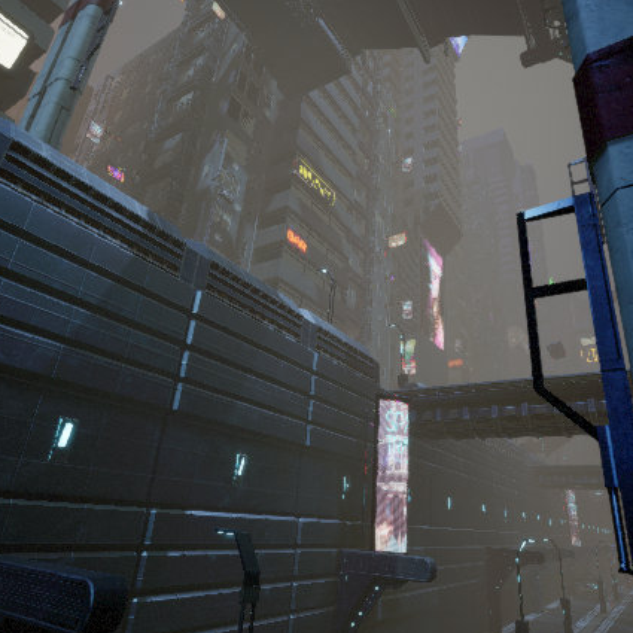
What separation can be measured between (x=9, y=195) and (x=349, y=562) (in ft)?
51.1

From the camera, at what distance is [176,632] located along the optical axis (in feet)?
39.7

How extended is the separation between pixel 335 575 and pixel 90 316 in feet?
42.7

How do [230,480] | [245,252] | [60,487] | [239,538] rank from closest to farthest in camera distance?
[239,538]
[60,487]
[230,480]
[245,252]

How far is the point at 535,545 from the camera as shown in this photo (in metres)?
42.3

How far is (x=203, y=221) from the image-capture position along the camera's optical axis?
30.4m

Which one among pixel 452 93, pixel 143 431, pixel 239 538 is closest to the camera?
pixel 239 538

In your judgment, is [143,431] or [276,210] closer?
[143,431]

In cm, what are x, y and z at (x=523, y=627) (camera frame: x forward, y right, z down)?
(1966, 873, 1303)

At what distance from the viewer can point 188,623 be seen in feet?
40.4

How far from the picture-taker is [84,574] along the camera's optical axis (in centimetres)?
757

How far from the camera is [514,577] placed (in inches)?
1397

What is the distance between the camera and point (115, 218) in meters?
13.0

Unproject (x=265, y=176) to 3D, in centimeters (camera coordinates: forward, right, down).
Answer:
(3867, -396, -1136)

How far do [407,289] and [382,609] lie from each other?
4375 centimetres

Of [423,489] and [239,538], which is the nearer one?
[239,538]

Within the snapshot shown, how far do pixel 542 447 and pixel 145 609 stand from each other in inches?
2671

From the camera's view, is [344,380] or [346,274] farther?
[346,274]

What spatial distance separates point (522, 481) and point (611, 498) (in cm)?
4444

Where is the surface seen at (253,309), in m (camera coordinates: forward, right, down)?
(16.89, -2.13, -0.28)

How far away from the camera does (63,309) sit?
10996mm

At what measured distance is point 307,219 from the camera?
3756cm

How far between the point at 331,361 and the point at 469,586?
18.5 meters
